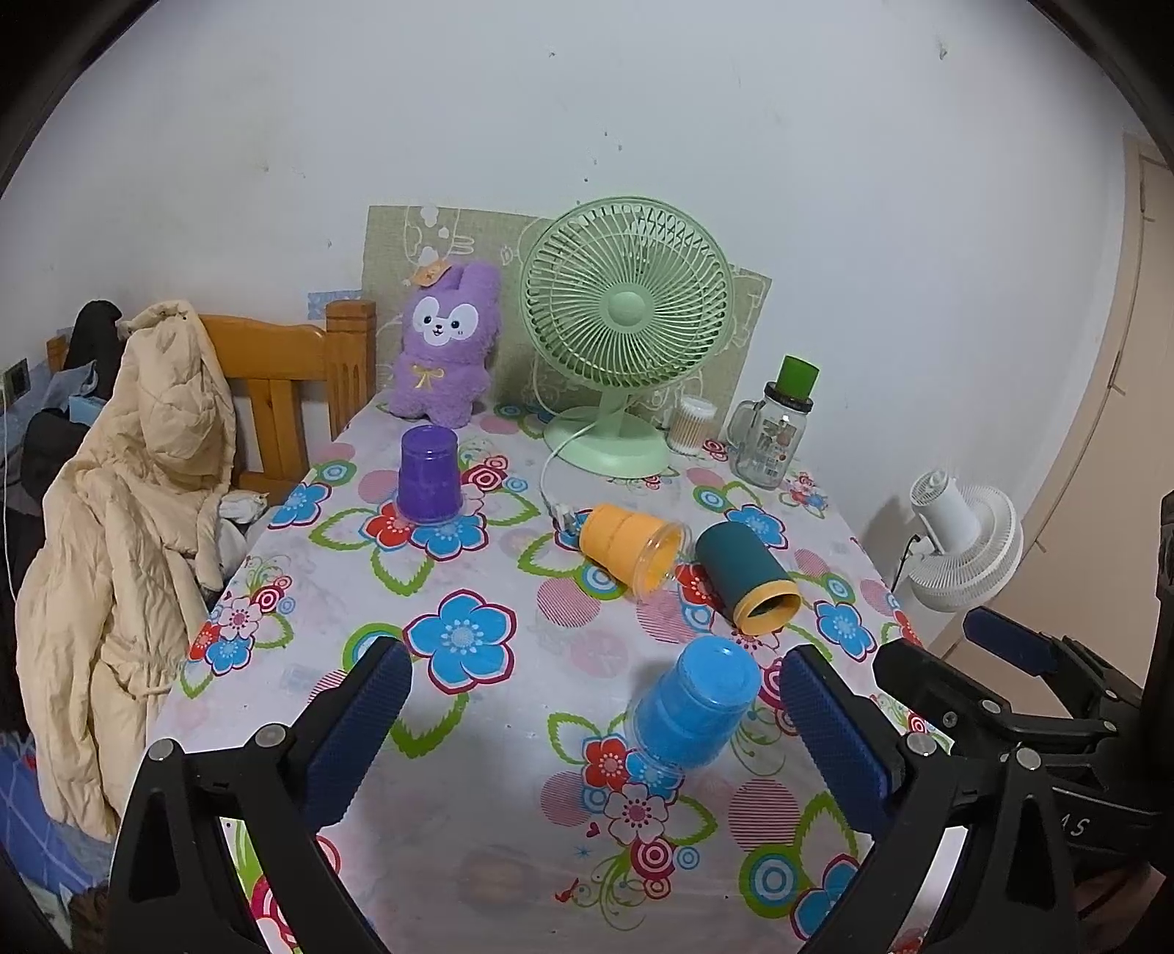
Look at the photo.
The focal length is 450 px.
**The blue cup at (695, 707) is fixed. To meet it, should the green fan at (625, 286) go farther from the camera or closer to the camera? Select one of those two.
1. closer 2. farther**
1. closer

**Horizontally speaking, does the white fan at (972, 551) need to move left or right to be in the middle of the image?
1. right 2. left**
2. left

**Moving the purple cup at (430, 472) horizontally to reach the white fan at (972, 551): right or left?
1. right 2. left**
1. right

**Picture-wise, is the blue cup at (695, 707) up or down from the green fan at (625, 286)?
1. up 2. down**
2. down

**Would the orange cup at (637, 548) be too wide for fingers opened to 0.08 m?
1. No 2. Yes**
1. No

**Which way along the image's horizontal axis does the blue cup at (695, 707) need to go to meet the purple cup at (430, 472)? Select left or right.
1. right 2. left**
2. left

